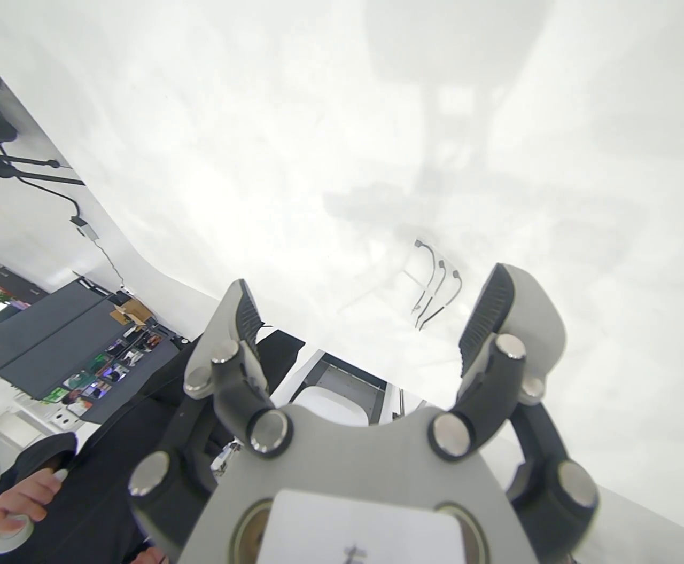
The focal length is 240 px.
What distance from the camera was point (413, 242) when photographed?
0.585 ft

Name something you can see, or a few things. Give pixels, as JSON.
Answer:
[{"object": "zip ties", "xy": [438, 292]}]

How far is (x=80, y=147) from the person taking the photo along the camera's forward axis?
0.885ft

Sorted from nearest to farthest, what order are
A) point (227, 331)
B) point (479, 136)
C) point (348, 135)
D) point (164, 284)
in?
point (227, 331) < point (479, 136) < point (348, 135) < point (164, 284)

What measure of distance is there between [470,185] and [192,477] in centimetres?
16.5

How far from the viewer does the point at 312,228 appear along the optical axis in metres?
0.211

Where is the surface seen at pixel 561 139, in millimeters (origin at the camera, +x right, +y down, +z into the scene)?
(91, -57, 108)

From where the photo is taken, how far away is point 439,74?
0.110 meters

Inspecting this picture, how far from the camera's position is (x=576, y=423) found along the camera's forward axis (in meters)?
0.251

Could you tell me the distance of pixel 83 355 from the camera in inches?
142.25

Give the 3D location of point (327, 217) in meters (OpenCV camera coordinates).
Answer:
(-0.028, -0.038, 0.196)

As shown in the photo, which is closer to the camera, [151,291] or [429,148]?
[429,148]

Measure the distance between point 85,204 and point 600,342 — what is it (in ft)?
10.529

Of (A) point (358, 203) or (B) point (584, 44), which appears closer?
(B) point (584, 44)

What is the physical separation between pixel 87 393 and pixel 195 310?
3013 millimetres

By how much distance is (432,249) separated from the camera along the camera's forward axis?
17.6 cm

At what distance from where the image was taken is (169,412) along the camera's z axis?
70.6 centimetres

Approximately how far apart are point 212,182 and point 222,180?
0.014 meters
